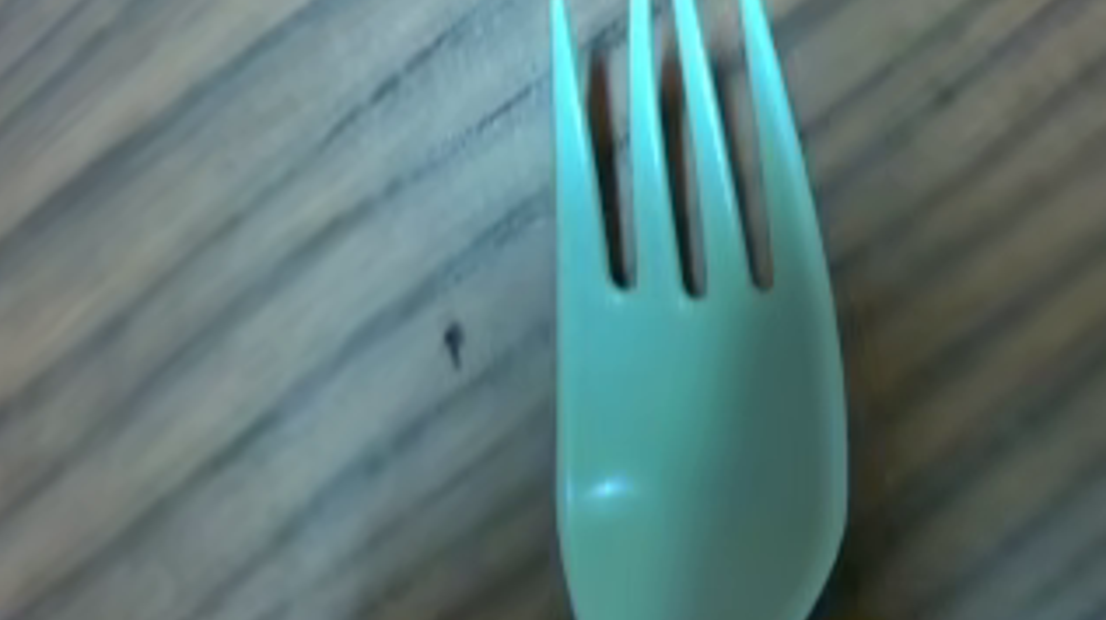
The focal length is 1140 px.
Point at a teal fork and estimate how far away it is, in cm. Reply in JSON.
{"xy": [705, 411], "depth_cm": 9.1}
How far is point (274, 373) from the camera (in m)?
0.10
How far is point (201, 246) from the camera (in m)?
0.10
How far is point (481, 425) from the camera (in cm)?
10.2
